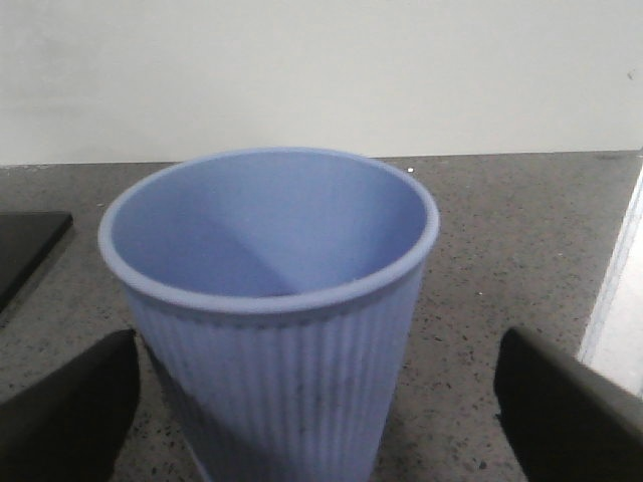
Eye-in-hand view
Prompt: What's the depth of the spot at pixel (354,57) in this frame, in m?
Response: 0.398 metres.

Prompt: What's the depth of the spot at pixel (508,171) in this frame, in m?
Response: 0.412 metres.

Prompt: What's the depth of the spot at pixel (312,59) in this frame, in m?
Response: 0.397 metres.

